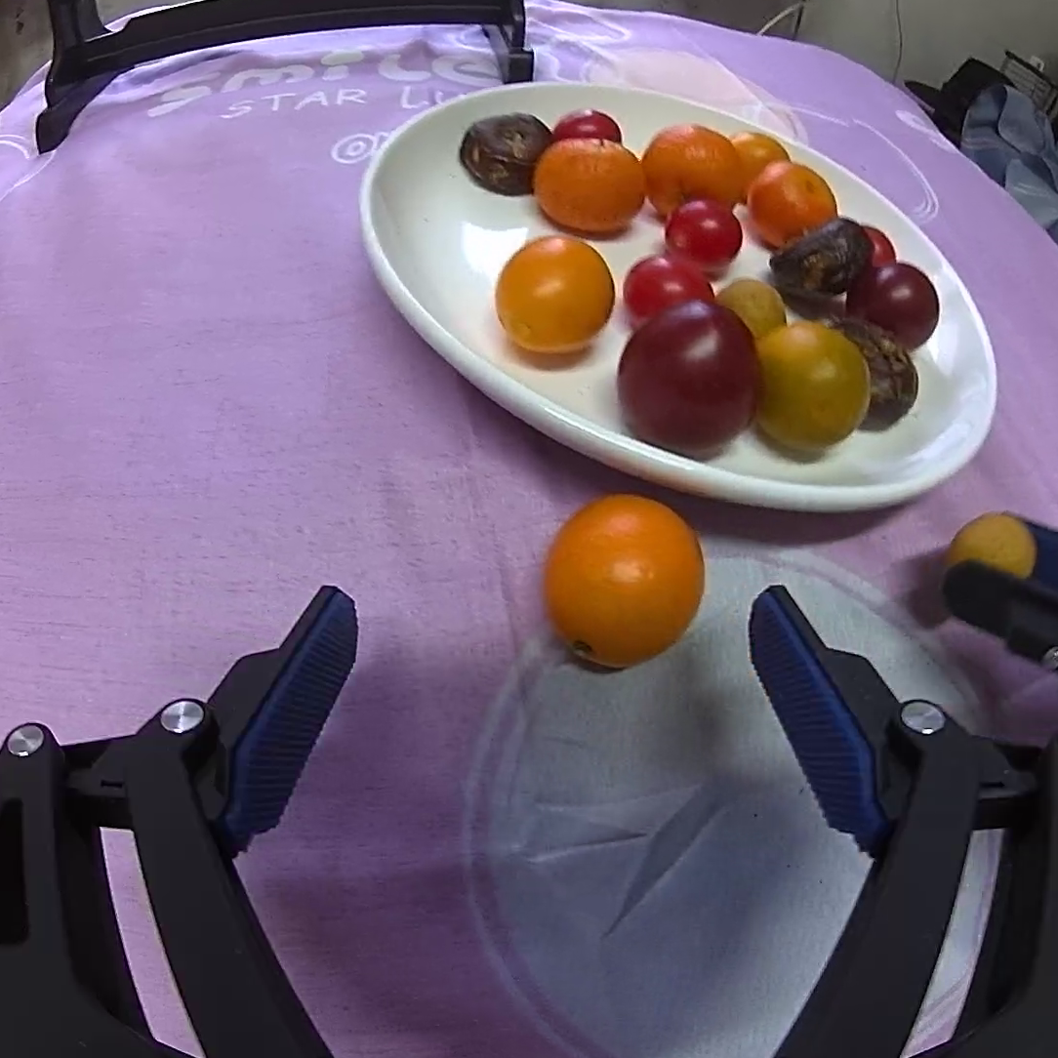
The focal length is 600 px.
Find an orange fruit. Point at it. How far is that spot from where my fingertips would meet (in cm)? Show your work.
Where the fingertips would meet: at (549, 597), depth ≈ 13.1 cm
Orange fruit: at (624, 579), depth ≈ 12.2 cm
Ahead = object depth - fingertip depth = 12.2 - 13.1 = -0.9 cm
Right of the fingertips ≈ 1.5 cm
Down from the fingertips ≈ -0.6 cm
Straight-line distance = √(ahead² + right² + down²) = √((-0.9)² + 1.5² + (-0.6)²) = 1.8 cm
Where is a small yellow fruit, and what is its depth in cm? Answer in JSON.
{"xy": [990, 545], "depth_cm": 13.2}
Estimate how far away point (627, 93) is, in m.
0.28
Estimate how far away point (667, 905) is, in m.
0.10
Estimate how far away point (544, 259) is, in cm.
16.5
